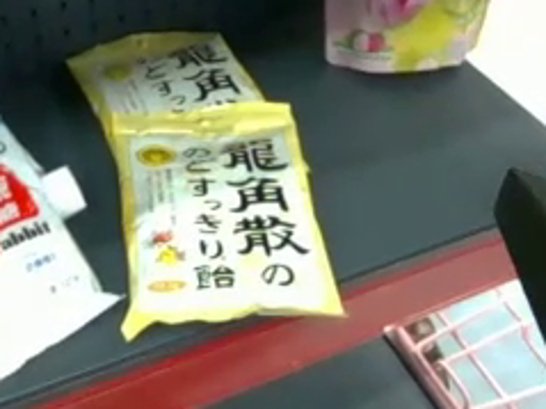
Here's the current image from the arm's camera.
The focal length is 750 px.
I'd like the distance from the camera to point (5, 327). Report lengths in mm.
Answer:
About 408 mm from the camera.
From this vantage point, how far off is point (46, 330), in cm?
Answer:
Maybe 41.7 cm.
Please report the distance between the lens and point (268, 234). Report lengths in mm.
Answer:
Maybe 475 mm.
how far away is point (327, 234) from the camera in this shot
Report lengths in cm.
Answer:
It's about 51.4 cm away.
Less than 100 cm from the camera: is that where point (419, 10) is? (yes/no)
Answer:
Yes
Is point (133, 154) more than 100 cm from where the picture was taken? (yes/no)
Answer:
No
